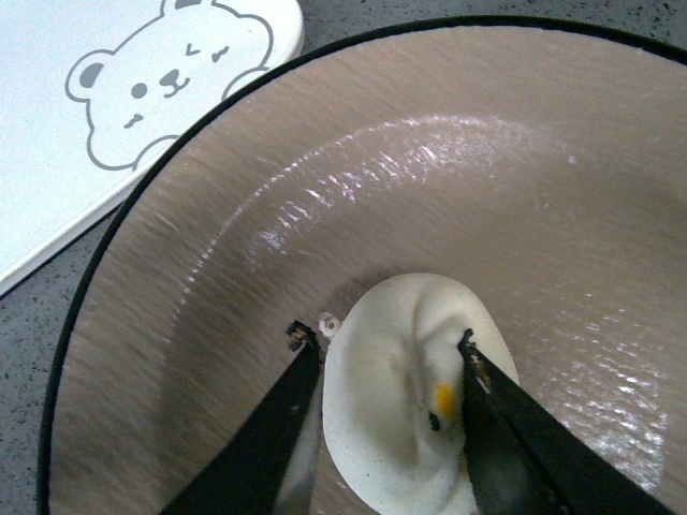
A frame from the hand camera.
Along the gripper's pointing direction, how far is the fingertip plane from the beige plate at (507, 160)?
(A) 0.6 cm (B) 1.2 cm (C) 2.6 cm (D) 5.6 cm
(D)
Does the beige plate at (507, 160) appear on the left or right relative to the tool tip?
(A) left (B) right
(B)
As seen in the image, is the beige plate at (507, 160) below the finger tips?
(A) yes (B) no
(B)
